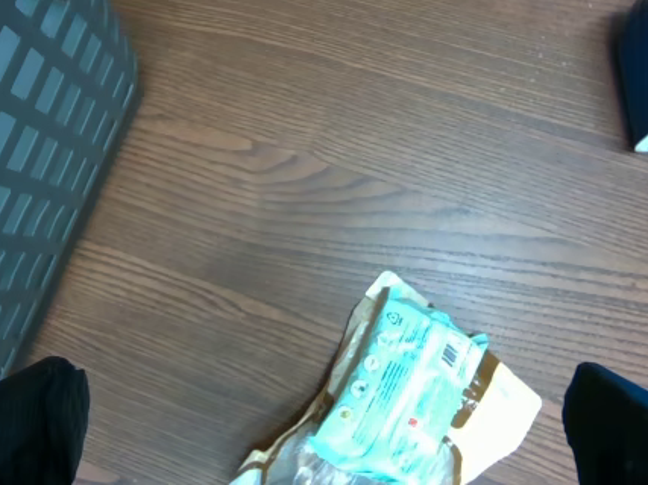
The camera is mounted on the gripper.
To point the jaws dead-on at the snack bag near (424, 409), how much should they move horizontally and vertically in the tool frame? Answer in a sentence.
The move is 0.073 meters to the right and 0.195 meters down.
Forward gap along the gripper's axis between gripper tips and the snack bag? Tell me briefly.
The snack bag: 0.171 meters.
